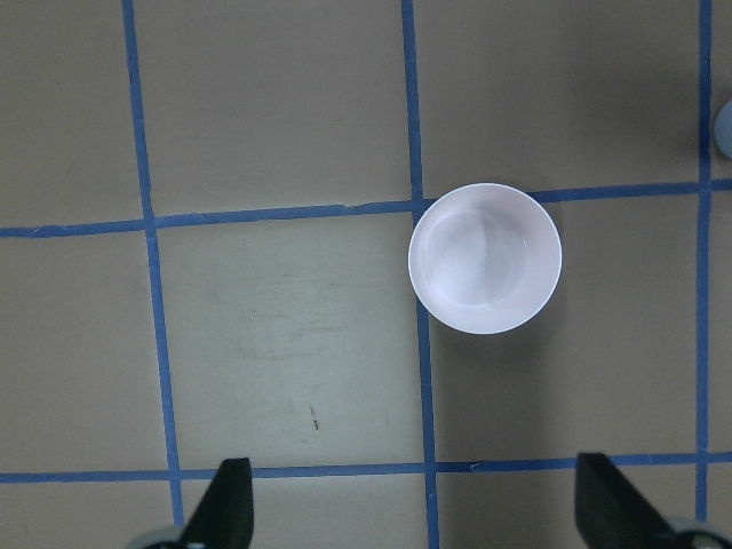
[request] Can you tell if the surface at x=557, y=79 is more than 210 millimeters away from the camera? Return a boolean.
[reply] true
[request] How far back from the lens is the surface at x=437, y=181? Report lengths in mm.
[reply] 456 millimeters
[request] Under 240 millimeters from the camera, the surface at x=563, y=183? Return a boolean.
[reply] false
